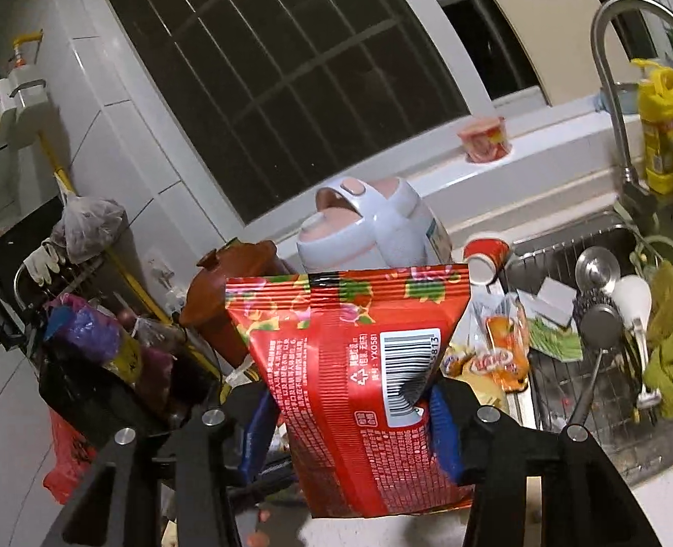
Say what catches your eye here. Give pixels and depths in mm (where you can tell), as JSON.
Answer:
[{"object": "yellow bottle", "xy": [661, 131]}, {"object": "red snack bag", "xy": [352, 375], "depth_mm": 89}, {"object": "brown clay pot", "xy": [213, 293], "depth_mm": 490}, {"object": "faucet", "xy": [615, 116]}, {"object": "sink", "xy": [631, 444]}]

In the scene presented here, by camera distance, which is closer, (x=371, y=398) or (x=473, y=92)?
(x=371, y=398)

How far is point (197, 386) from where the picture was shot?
0.901 m

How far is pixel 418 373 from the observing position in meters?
0.088

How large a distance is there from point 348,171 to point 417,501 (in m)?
0.628

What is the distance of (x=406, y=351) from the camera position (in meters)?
0.089

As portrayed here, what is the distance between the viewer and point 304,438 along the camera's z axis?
0.313 ft

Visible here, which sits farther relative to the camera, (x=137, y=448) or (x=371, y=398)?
(x=371, y=398)

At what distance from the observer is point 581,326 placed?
12.70 inches

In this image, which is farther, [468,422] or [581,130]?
[581,130]

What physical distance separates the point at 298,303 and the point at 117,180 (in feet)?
2.635

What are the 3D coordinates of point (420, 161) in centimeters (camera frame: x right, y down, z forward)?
(17.1, -23.1, 59.5)

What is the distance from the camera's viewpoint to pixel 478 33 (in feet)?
1.607

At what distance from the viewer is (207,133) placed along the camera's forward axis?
66.7 cm

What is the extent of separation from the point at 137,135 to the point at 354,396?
83.2 centimetres

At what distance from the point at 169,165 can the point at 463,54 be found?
730 mm

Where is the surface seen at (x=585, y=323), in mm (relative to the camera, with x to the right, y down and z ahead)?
(335, 66, 318)

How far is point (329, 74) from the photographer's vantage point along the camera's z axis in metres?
0.556
